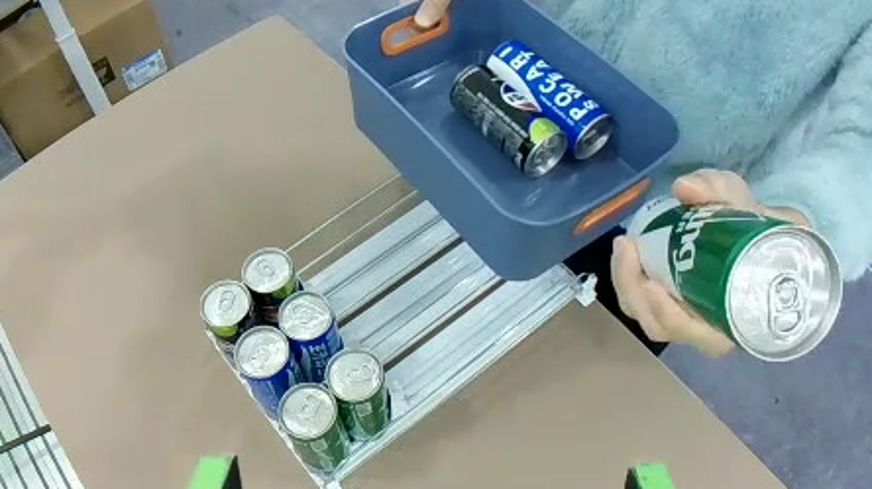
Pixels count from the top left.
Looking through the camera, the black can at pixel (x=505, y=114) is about 0.613 meters away.
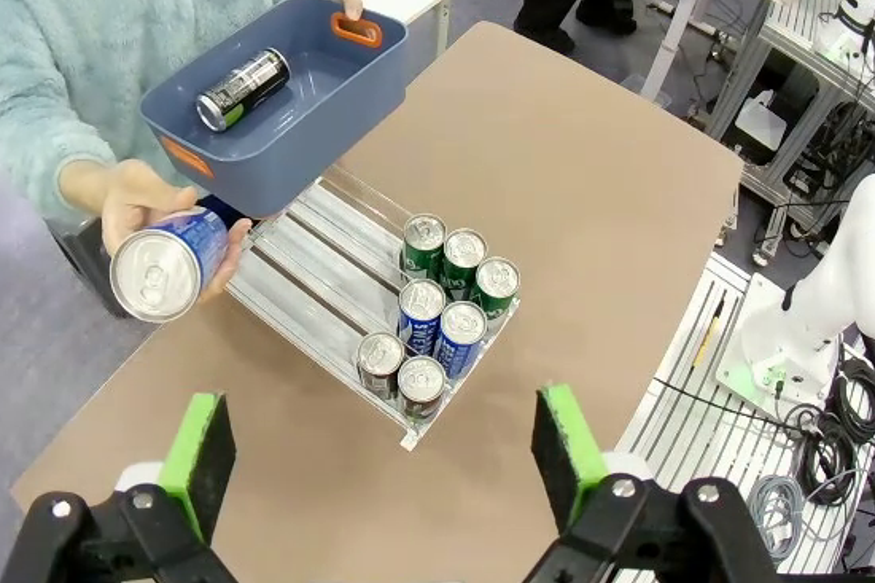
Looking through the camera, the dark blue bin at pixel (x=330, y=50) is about 0.724 meters away.
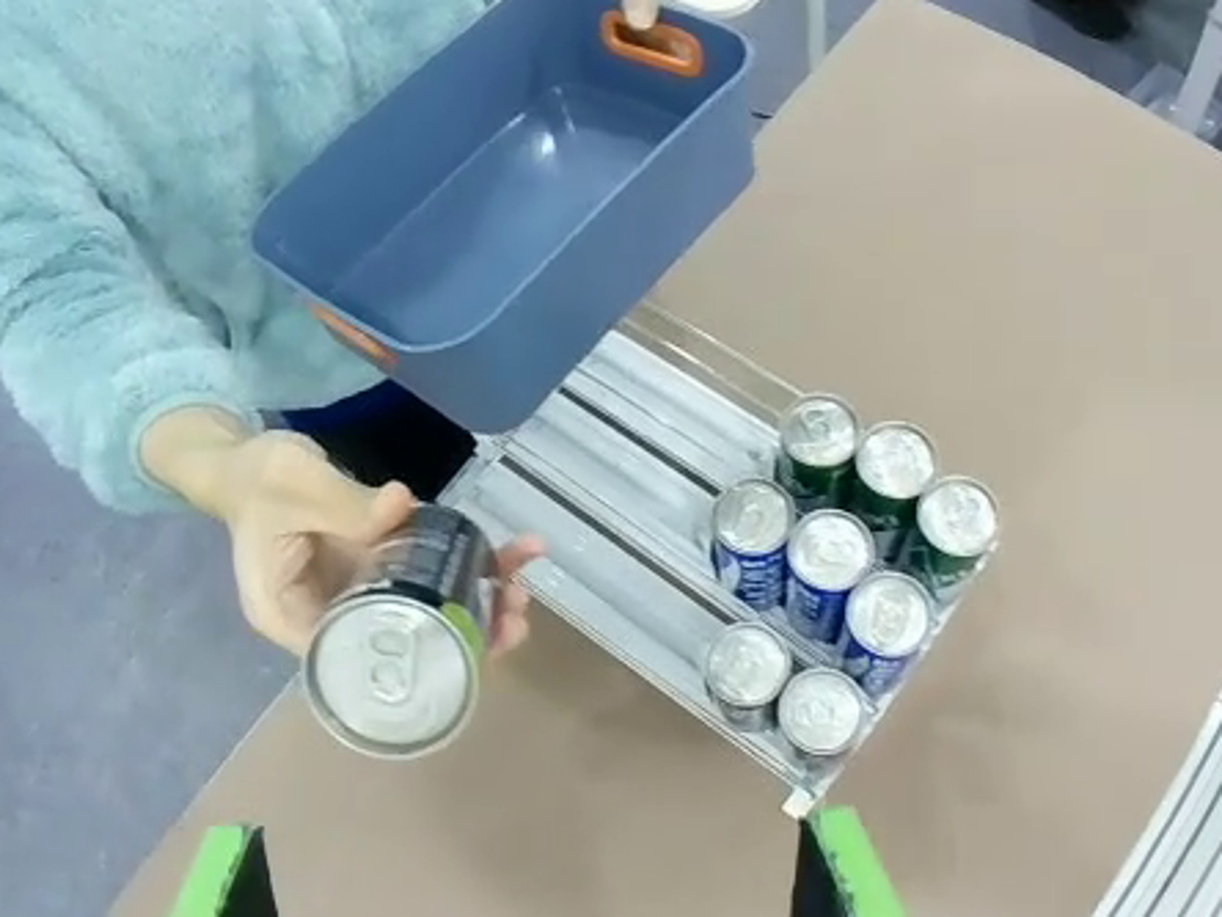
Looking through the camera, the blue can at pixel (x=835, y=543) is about 0.581 meters away.
